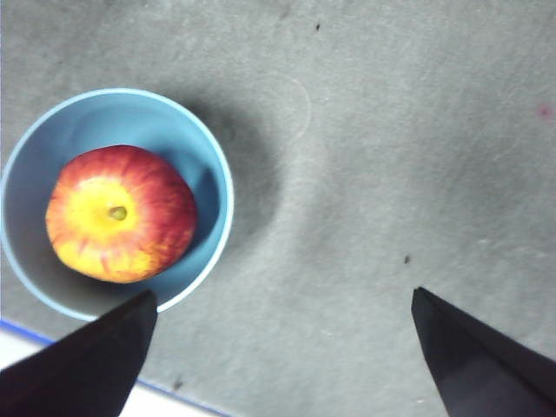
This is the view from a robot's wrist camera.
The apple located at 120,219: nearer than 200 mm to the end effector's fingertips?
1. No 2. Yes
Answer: 2
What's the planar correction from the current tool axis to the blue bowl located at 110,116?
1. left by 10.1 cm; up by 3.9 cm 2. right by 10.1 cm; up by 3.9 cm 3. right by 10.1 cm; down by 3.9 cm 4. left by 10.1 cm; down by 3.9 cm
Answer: 1
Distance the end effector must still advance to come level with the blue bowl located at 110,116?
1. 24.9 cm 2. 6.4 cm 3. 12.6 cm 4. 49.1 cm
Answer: 3
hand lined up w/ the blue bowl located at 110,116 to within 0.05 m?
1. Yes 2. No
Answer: 2
